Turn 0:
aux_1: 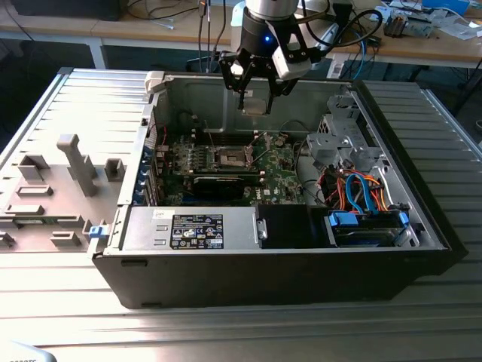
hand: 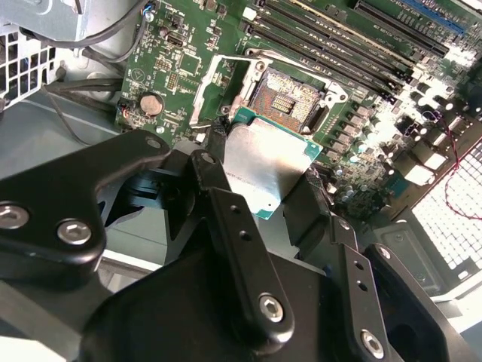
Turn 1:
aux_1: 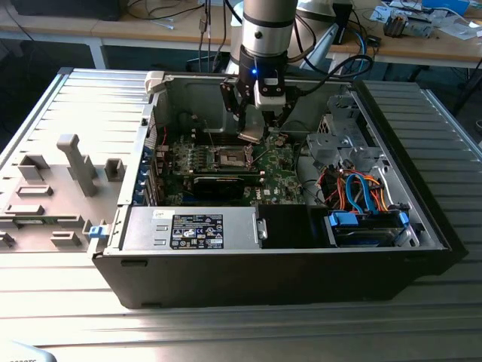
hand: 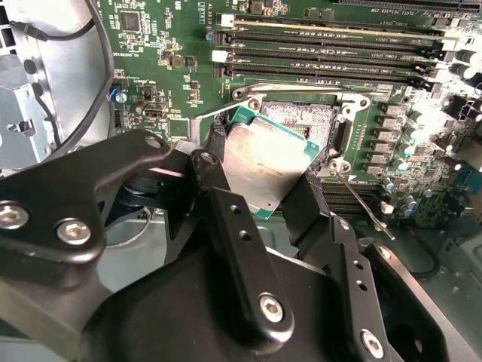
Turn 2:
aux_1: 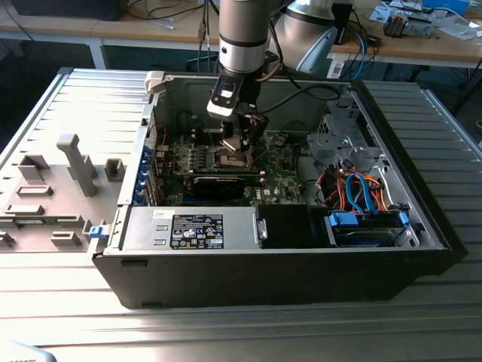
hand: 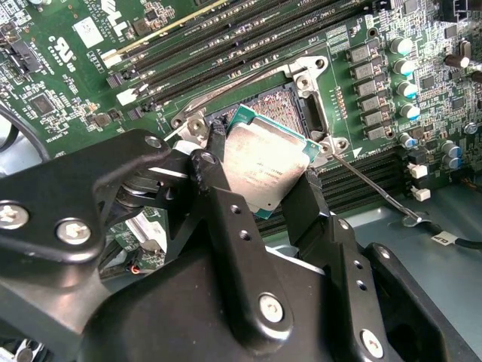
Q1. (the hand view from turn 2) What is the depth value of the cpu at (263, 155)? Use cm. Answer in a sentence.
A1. The picture puts the cpu at (263, 155) at a depth of 14.4cm.

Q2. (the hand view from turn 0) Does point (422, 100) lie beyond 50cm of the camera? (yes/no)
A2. no

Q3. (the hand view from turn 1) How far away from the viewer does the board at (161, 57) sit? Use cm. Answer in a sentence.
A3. The distance from the camera to the board at (161, 57) is 20.7cm.

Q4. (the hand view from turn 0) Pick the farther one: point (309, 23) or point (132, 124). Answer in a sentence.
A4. Of point (309, 23) and point (132, 124), the more distant from the viewpoint is point (132, 124).

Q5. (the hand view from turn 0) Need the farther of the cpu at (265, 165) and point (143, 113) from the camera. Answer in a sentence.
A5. As for the cpu at (265, 165) and point (143, 113), the farther away is point (143, 113).

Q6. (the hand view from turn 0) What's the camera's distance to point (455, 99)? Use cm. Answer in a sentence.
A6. The distance from the camera to point (455, 99) comes out to 27.1cm.

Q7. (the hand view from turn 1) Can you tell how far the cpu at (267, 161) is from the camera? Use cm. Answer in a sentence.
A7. From where the picture was taken, the cpu at (267, 161) is about 14.5cm away.

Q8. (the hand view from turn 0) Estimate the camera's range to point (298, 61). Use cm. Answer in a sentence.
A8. Point (298, 61) lies at roughly 25.6cm from the camera.

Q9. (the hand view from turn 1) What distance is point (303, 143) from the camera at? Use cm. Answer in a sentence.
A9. Relative to the camera, point (303, 143) sits at a depth of 14.6cm.

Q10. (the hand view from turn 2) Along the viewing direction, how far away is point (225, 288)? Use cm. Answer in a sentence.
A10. The depth of point (225, 288) is 7.0cm.

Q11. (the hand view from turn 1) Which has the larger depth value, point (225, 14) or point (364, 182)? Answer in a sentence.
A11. Of point (225, 14) and point (364, 182), the one with the larger depth is point (364, 182).

